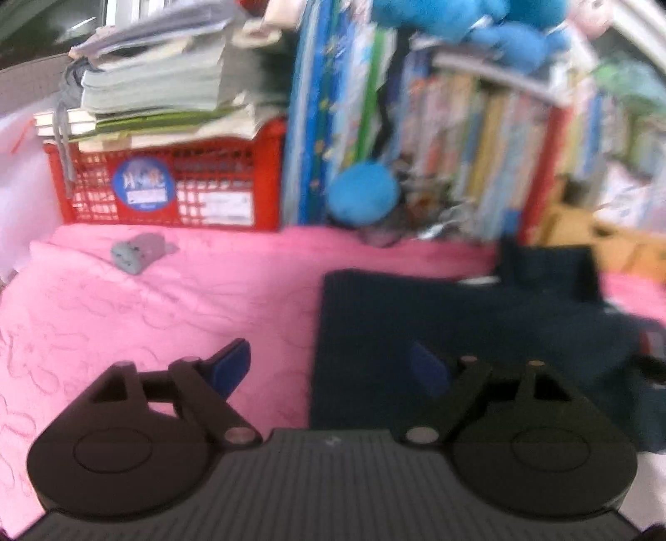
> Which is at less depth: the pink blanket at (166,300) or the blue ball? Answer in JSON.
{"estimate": "pink blanket"}
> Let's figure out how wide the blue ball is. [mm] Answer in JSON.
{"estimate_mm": 84}
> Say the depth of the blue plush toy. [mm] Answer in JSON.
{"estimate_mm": 268}
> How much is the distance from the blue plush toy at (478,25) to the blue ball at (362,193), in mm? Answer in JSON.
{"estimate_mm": 278}
